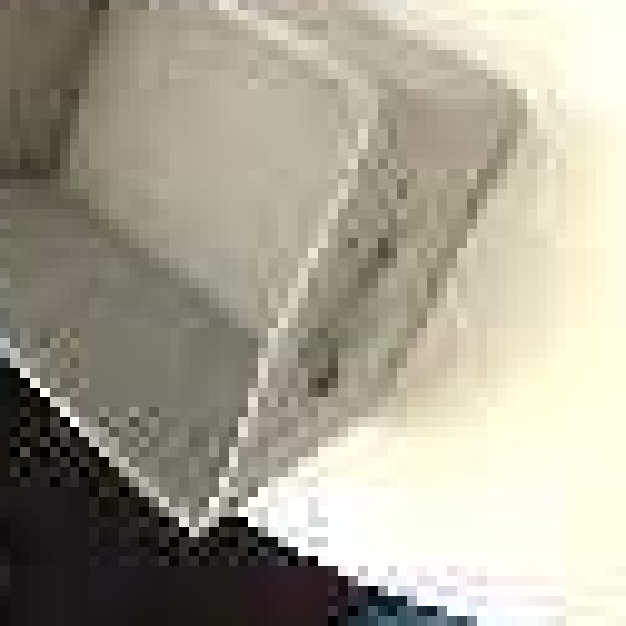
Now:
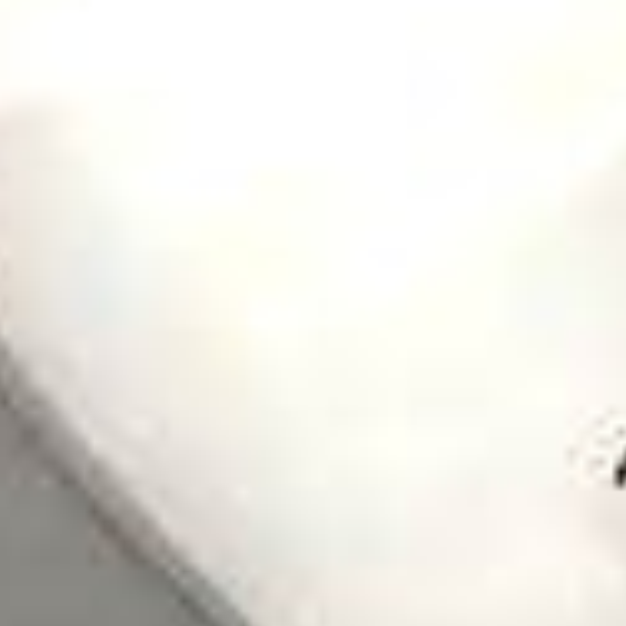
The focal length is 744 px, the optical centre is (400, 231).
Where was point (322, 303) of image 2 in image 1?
out of view
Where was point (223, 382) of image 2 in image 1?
out of view
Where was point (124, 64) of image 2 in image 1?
out of view
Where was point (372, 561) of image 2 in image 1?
[577, 9]
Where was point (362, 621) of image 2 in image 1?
[576, 46]
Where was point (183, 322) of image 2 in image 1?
out of view
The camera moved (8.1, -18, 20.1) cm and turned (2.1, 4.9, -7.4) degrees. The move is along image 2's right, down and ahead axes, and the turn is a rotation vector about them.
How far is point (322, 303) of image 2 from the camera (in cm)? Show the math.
Match in image 1: out of view, so can't triangulate
Depth by eye ≈ 18.9 cm
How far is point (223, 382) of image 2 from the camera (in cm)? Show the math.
Match in image 1: out of view, so can't triangulate
Depth by eye ≈ 20.4 cm
